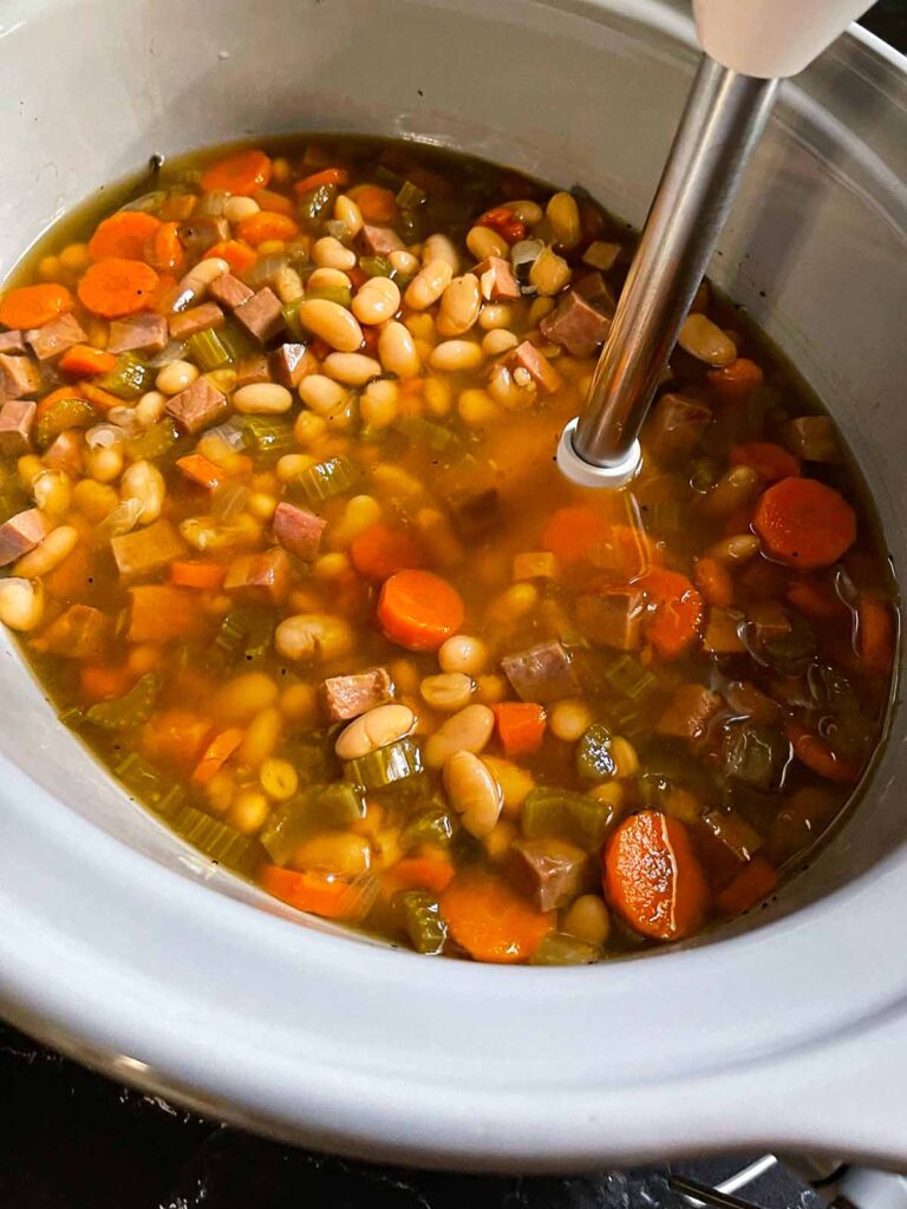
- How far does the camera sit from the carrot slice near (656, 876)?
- 0.36 metres
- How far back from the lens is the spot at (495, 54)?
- 0.46 metres
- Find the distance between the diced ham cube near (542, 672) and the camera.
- 0.38 metres
